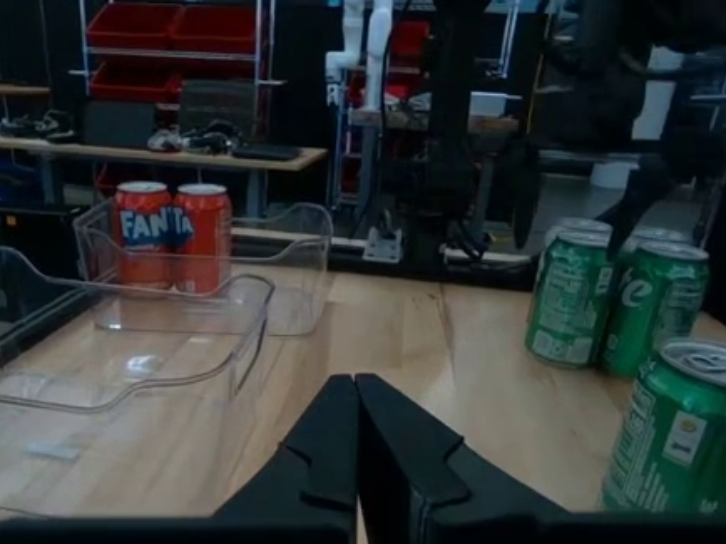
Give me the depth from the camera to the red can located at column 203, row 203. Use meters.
0.60 meters

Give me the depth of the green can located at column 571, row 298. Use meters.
0.51 meters

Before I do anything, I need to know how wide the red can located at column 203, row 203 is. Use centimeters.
6 centimeters

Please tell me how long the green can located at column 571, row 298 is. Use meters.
0.13 meters

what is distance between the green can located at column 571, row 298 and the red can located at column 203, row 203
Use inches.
15 inches

